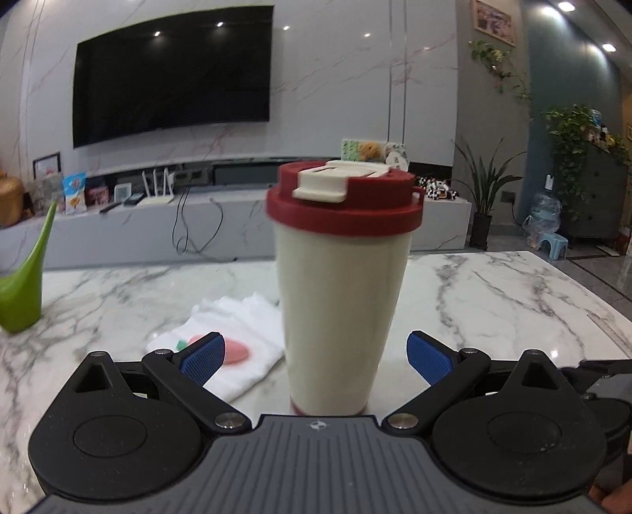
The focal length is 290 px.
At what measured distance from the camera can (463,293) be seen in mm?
409

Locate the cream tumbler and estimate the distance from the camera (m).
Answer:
(339, 316), 0.154 m

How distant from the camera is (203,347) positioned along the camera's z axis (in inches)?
4.32

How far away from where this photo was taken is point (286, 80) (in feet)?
4.502

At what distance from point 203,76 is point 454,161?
160.0 cm

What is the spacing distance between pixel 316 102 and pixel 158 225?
3.492ft

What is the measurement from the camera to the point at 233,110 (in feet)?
4.335

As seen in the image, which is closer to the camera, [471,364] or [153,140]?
[471,364]

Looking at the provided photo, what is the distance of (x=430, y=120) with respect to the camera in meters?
1.582

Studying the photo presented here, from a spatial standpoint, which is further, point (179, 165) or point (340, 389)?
point (179, 165)

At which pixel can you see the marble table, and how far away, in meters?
(493, 300), 0.388 meters

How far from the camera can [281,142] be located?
1.516 m

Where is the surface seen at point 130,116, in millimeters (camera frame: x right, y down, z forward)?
(-1001, -793, 1204)

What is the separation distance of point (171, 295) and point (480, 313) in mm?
428

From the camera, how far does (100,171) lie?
1353 millimetres

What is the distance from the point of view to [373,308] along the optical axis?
0.156 metres

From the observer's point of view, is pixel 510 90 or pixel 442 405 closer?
pixel 442 405

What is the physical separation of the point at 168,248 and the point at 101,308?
3.761 feet

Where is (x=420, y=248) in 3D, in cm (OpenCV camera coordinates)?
(59.5, -9.6, 163.7)
